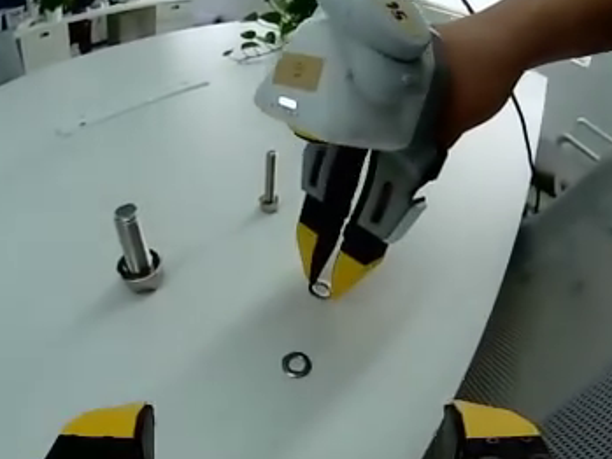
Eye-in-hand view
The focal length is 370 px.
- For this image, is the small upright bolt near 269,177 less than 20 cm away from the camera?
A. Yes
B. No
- B
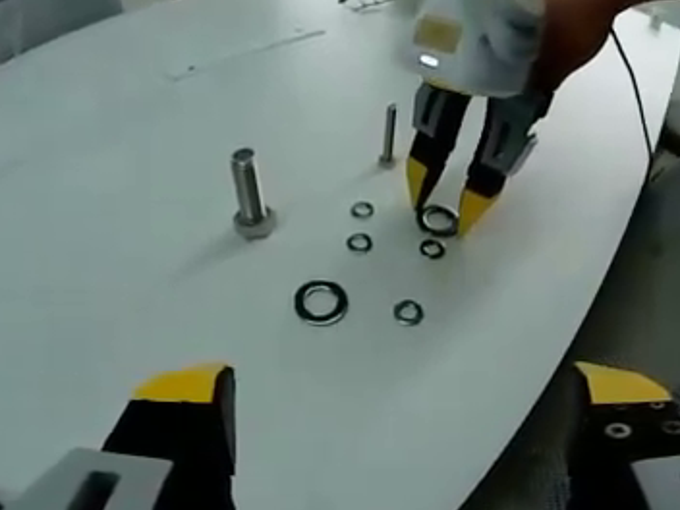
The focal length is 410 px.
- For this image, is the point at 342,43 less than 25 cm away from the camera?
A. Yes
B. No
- B
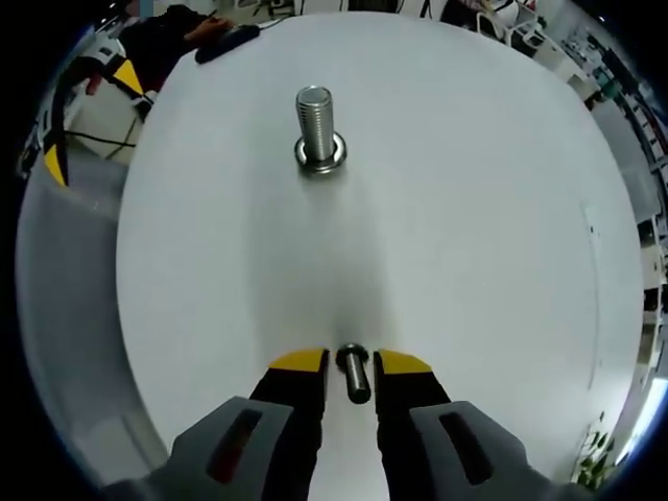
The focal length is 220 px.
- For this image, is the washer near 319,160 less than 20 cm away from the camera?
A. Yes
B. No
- A
